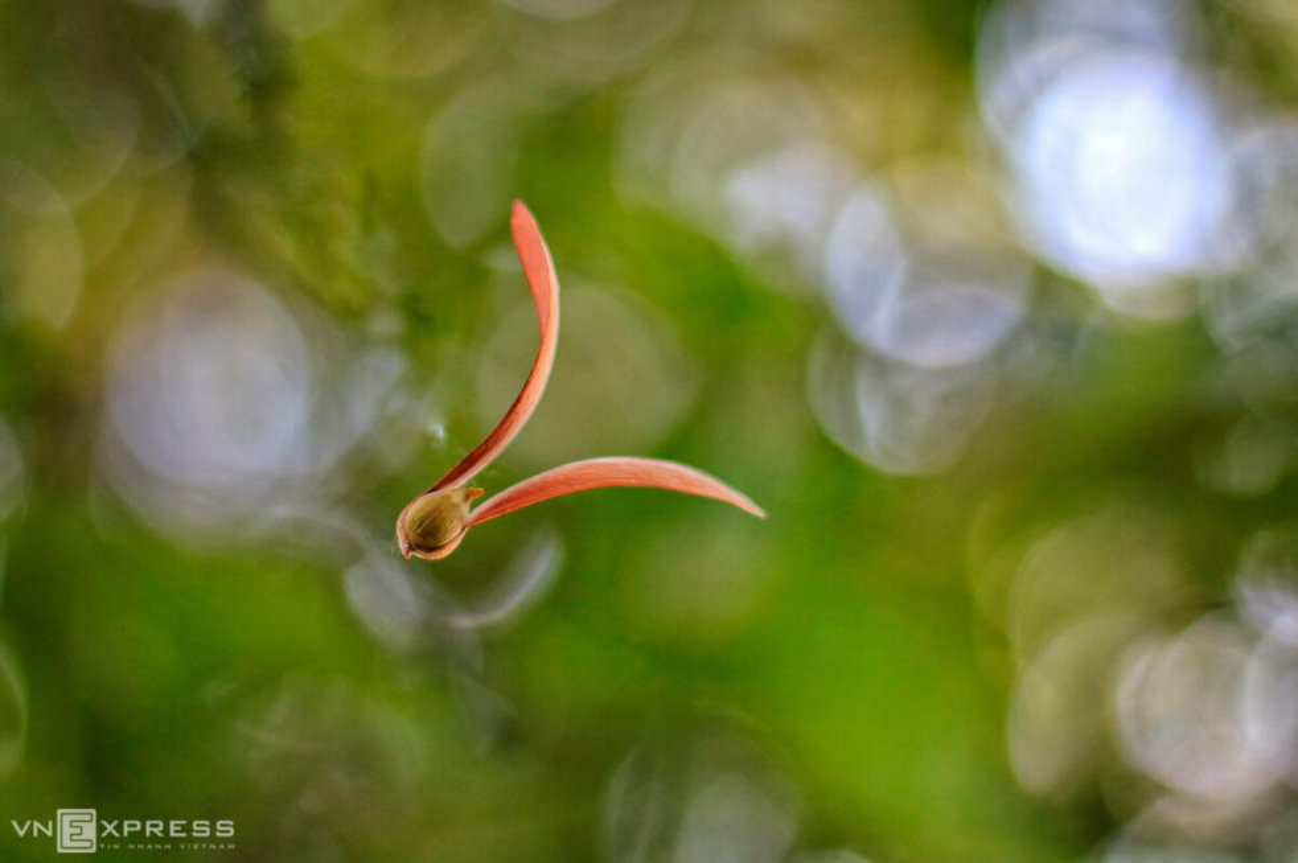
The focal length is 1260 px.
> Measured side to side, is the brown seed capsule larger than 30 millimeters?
No
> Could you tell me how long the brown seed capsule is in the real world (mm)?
25
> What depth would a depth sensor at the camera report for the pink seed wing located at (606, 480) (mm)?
276
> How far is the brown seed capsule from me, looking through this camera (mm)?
301
